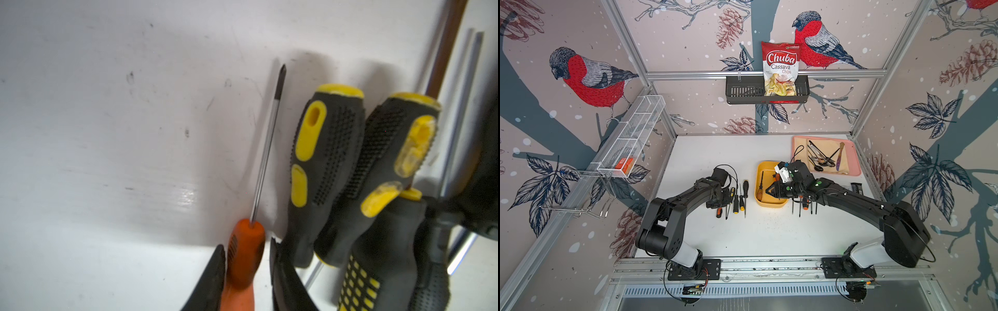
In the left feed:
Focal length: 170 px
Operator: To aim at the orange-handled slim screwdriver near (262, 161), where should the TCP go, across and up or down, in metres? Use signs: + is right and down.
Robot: (0.008, -0.043)
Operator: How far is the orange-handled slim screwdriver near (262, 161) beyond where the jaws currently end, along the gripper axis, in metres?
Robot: 0.016
